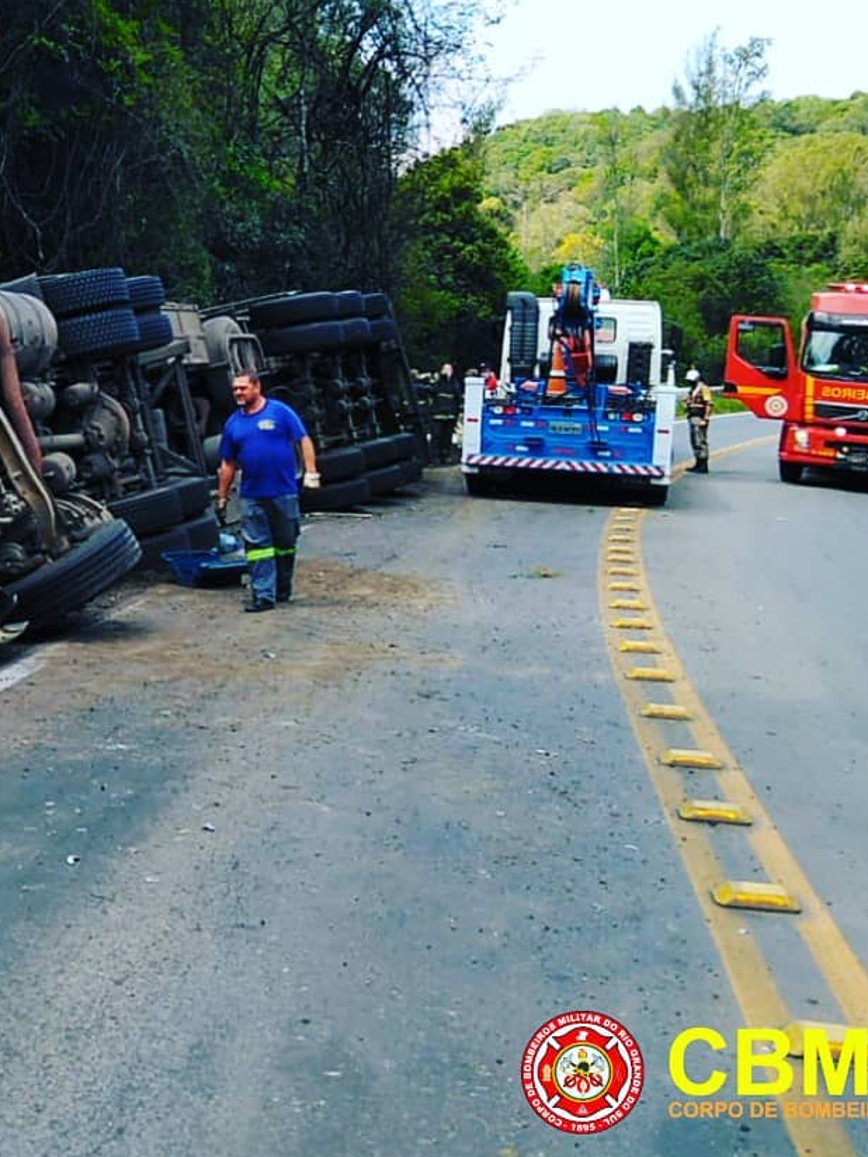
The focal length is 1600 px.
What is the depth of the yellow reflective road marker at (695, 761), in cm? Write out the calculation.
Opposite edges: (661, 759), (720, 761)
Physical size across the line of sight: about 24.5 cm
Size in the image = sqrt((720 - 661)^2 + (761 - 759)^2) = 59 px
Depth = focal length * physical size / size in the image = 1600 * 24.5 / 59 = 664.4 cm
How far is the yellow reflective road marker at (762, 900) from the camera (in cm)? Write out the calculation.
Opposite edges: (712, 893), (797, 900)
Physical size across the line of sight: about 26.7 cm
Size in the image = sqrt((797 - 712)^2 + (900 - 893)^2) = 85 px
Depth = focal length * physical size / size in the image = 1600 * 26.7 / 85 = 502.6 cm
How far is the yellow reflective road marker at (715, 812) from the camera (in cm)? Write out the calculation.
Opposite edges: (677, 813), (751, 817)
Physical size across the line of sight: about 27.3 cm
Size in the image = sqrt((751 - 677)^2 + (817 - 813)^2) = 74 px
Depth = focal length * physical size / size in the image = 1600 * 27.3 / 74 = 590.3 cm
